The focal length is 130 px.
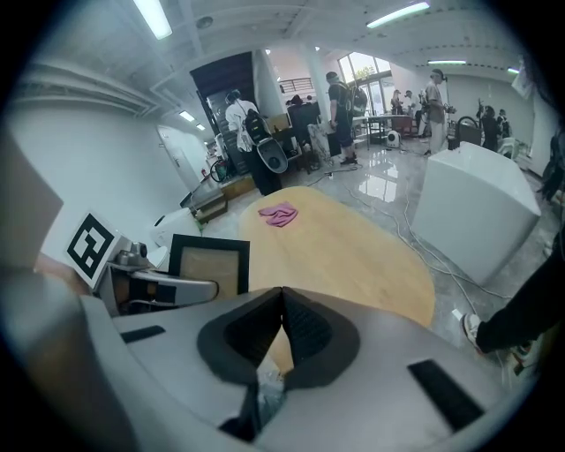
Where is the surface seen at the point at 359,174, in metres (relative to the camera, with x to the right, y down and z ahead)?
(1.154, -0.737, 1.734)

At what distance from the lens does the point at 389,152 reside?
7.142 feet

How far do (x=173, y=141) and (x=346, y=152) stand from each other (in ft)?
14.408

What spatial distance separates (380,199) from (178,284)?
5.256 ft

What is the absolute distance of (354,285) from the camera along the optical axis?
0.306 m

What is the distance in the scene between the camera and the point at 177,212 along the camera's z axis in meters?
1.546

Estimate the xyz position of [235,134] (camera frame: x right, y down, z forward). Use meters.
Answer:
(-0.854, -1.668, 2.137)

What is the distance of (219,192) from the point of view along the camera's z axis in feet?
7.921

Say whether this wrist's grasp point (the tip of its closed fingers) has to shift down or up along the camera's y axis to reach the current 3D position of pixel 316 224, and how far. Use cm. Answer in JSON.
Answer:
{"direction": "up", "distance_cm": 5.2}

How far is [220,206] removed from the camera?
2.177 metres

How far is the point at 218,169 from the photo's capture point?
2.843 meters

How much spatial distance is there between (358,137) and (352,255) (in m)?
3.785

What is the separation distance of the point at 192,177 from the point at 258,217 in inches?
156.31

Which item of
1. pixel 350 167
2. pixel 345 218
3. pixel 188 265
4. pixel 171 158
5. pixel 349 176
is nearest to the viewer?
pixel 188 265

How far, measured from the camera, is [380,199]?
1189 millimetres

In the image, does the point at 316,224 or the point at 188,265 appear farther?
the point at 316,224

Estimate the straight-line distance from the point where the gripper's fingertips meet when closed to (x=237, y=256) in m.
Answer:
0.092

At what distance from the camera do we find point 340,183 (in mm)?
1698

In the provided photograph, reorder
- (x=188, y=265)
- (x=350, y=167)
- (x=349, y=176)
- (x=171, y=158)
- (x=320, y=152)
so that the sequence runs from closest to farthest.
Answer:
(x=188, y=265) < (x=349, y=176) < (x=350, y=167) < (x=320, y=152) < (x=171, y=158)

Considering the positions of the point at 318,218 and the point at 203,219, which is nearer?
the point at 318,218

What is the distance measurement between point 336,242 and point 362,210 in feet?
3.114

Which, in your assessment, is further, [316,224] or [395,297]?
[316,224]

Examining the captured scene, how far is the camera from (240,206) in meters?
2.145

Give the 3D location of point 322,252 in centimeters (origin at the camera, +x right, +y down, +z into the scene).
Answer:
(13.5, 9.3, 42.0)

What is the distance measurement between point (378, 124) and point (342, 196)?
3.128 m

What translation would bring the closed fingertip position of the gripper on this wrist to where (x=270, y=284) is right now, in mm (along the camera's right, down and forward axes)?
(-26, 131, 280)

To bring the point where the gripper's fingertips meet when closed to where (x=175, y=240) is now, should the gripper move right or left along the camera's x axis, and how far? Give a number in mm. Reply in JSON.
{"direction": "left", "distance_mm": 136}
